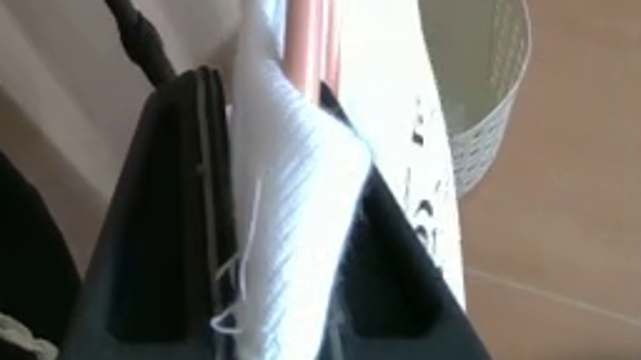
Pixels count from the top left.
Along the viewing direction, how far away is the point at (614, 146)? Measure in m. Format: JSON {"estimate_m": 1.444}
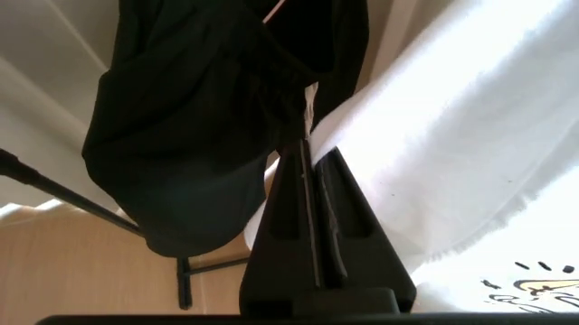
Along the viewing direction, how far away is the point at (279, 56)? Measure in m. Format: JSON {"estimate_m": 0.267}
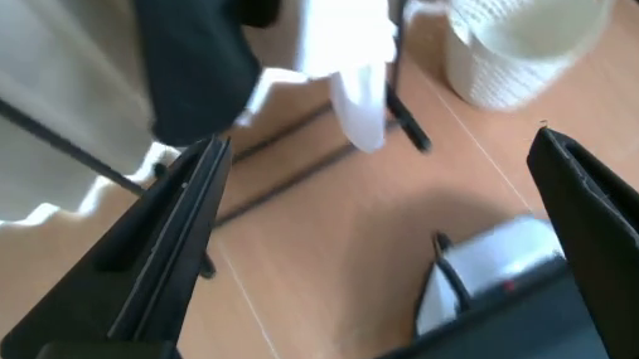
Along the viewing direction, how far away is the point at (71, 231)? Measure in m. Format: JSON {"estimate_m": 1.325}
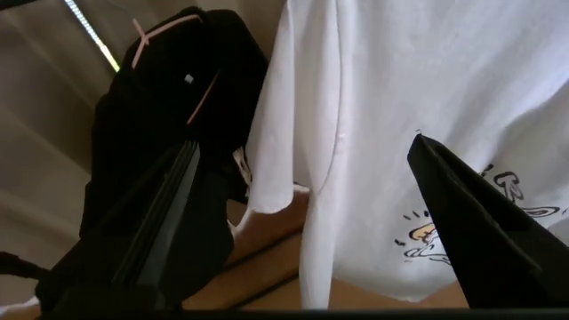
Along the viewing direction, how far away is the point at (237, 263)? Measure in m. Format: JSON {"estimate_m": 1.271}
